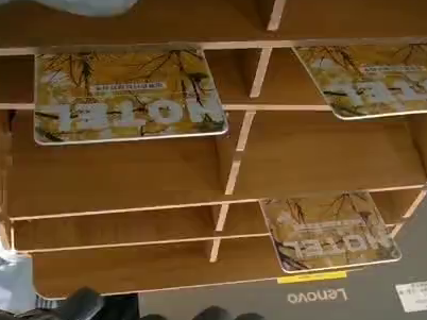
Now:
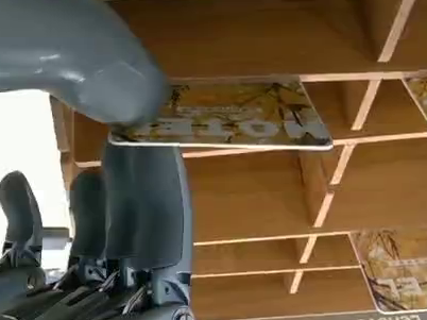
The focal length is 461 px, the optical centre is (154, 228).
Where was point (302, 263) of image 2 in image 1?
[218, 230]
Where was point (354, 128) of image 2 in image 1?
[252, 95]
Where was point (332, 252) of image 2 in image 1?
[248, 222]
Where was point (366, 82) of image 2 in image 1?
[259, 50]
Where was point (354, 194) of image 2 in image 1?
[260, 163]
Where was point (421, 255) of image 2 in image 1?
[324, 220]
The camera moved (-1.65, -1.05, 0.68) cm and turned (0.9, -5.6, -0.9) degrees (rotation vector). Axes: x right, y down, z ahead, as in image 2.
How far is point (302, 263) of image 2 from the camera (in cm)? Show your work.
Match in image 1: (218, 230)
Lens distortion: small
Without the rotation = (218, 230) rotated by (-0.9, 5.6, 0.9) degrees = (265, 239)
Shift in x = 265 − 302 = -37 px
Pixels from centre = 265 − 154 = 111 px
Depth = (focal length × move right − pixels from centre × move ahead) / shift = (461 × (-1.65) − 111 × 0.68) / (-37) = (-760.65 − 75.48) / (-37) = -836.13 / (-37) = 22.6 cm
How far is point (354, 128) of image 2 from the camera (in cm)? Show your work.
Match in image 1: (252, 95)
Lens distortion: small
Without the rotation = (252, 95) rotated by (-0.9, 5.6, 0.9) degrees = (302, 101)
Shift in x = 302 − 354 = -52 px
Pixels from centre = 302 − 154 = 148 px
Depth = (focal length × move right − pixels from centre × move ahead) / shift = (461 × (-1.65) − 148 × 0.68) / (-52) = (-760.65 − 100.64) / (-52) = -861.29 / (-52) = 16.6 cm
